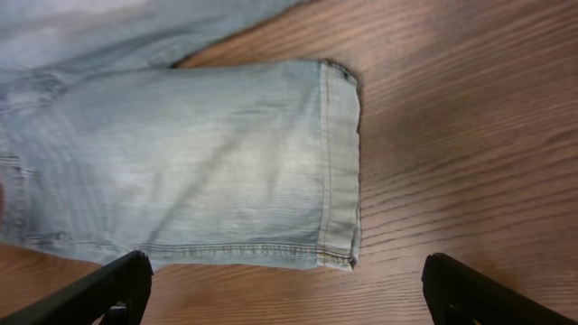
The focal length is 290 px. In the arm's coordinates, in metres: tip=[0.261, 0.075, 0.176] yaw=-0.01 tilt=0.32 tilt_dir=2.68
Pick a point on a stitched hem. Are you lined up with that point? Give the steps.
Stitched hem: pixel (340, 229)
Where the gripper would land: (346, 145)
Offset right in the image ≈ 0.000 m
Offset up in the image ≈ -0.079 m
Image right, in the arm's axes = (cos(yaw), sin(yaw)) = (cos(-0.01), sin(-0.01)) = (1.000, -0.010)
Image up, in the arm's axes = (-sin(yaw), cos(yaw)) = (0.010, 1.000)
Move = offset right × image right + offset up × image up = 0.000 × (1.000, -0.010) + (-0.079) × (0.010, 1.000) = (-0.001, -0.079) m
Target = tip + move = (0.261, 0.075) + (-0.001, -0.079) = (0.260, -0.004) m
Length of the move = √((-0.001)² + (-0.079)²) = 0.079 m
Lined up (within 0.02 m)? 0.079 ≥ 0.02, so no
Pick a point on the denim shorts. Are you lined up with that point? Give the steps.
Denim shorts: pixel (187, 165)
Where the gripper would land: (346, 145)
Offset right in the image ≈ -0.173 m
Offset up in the image ≈ -0.038 m
Image right, in the arm's axes = (cos(yaw), sin(yaw)) = (cos(-0.01), sin(-0.01)) = (1.000, -0.010)
Image up, in the arm's axes = (-sin(yaw), cos(yaw)) = (0.010, 1.000)
Move = offset right × image right + offset up × image up = -0.173 × (1.000, -0.010) + (-0.038) × (0.010, 1.000) = (-0.173, -0.036) m
Target = tip + move = (0.261, 0.075) + (-0.173, -0.036) = (0.088, 0.039) m
Length of the move = √((-0.173)² + (-0.036)²) = 0.177 m
Lined up (within 0.02 m)? 0.177 ≥ 0.02, so no
